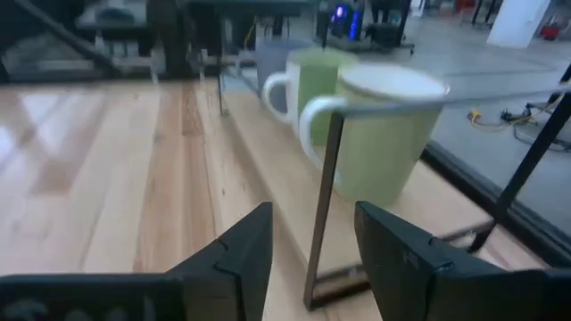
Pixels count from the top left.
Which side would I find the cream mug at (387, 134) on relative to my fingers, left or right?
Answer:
right
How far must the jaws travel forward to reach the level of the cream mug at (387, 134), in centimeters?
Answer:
15 centimeters
